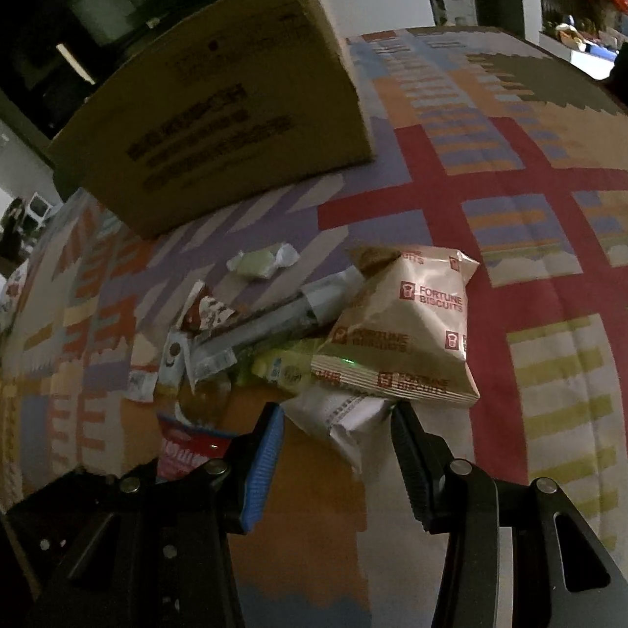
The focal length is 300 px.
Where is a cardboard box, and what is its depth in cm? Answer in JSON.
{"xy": [241, 102], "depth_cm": 13.8}
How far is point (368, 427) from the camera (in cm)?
11.6
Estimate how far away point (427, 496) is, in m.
0.069
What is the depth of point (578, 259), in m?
0.130
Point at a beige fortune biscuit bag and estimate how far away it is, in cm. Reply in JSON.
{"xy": [399, 339], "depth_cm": 10.8}
